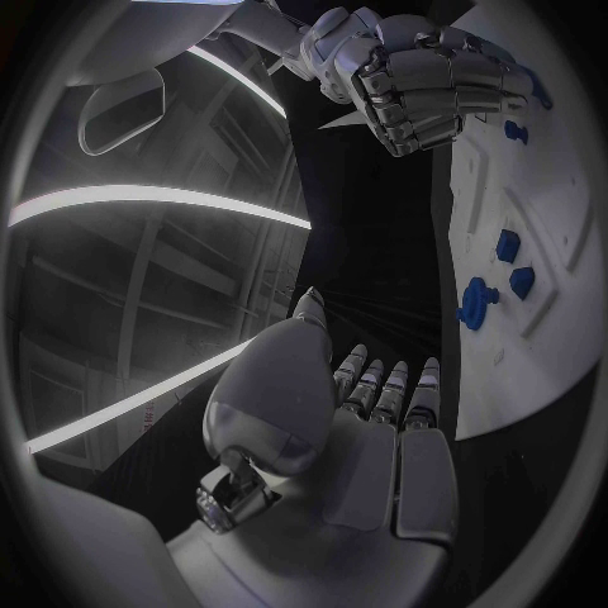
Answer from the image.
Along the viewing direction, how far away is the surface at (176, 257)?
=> Around 149.9cm.
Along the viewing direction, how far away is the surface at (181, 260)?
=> Around 154.2cm.
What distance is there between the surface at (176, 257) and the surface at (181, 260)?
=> Estimated: 6.0cm.
